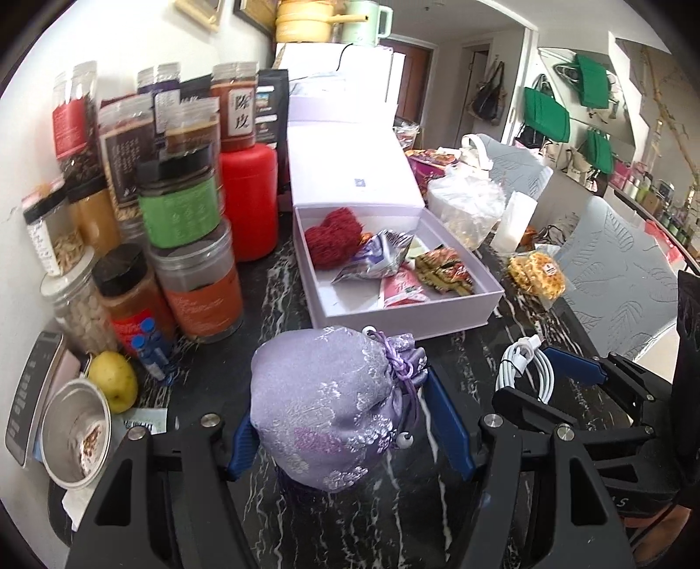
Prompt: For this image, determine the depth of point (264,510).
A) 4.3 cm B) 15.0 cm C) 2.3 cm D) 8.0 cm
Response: B

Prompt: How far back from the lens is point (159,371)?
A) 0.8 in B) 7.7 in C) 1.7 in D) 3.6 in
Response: B

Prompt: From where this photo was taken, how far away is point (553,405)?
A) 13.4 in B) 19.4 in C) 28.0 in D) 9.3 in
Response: D

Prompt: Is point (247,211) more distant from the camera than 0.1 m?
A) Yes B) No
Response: A

